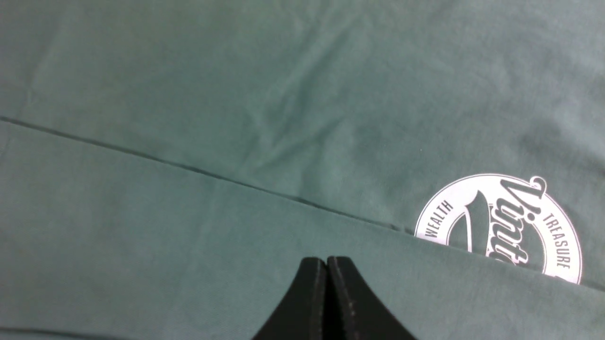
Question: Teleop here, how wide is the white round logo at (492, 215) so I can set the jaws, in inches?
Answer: I'd estimate 1.7 inches.

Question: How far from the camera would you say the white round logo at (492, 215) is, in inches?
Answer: The depth is 8.7 inches.

